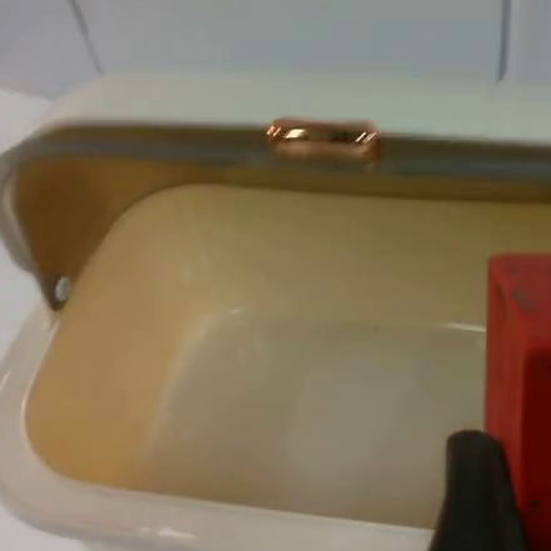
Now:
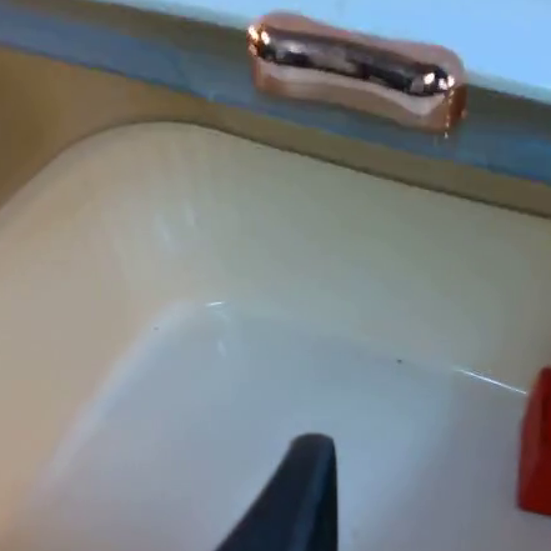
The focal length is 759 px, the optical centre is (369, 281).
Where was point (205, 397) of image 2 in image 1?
[244, 379]
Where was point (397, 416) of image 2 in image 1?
[387, 365]
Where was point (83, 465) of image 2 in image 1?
[168, 441]
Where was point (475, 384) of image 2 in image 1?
[438, 332]
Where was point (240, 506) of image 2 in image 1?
[288, 445]
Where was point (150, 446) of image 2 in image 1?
[213, 419]
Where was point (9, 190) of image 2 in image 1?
[95, 250]
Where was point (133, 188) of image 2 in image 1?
[168, 235]
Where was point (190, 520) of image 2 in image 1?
[255, 461]
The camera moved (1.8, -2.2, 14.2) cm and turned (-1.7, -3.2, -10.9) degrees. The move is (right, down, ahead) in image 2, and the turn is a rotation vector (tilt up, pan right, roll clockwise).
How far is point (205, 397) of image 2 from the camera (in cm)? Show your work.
In image 1: (244, 379)
Lens distortion: small
Without the rotation = (244, 379) rotated by (1.7, 3.2, 10.9) degrees = (273, 335)
Parallax in x = 273 − 205 = 68 px
Pixels from centre = 273 − 369 = -96 px
Depth = (focal length × move right − pixels from centre × move ahead) ÷ parallax = (759 × 1.8 − (-96) × 14.2) ÷ 68 = (1366.2 − (-1363.2)) ÷ 68 = 2729.4 ÷ 68 = 40.1 cm
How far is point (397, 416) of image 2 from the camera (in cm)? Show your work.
In image 1: (387, 365)
Lens distortion: small
Without the rotation = (387, 365) rotated by (1.7, 3.2, 10.9) degrees = (415, 348)
Parallax in y = 348 − 416 = -68 px
Pixels from centre = 348 − 281 = 67 px
Depth = (focal length × move down − pixels from centre × move ahead) ÷ parallax = (759 × (-2.2) − 67 × 14.2) ÷ (-68) = (-1669.8 − 951.4) ÷ (-68) = -2621.2 ÷ (-68) = 38.5 cm
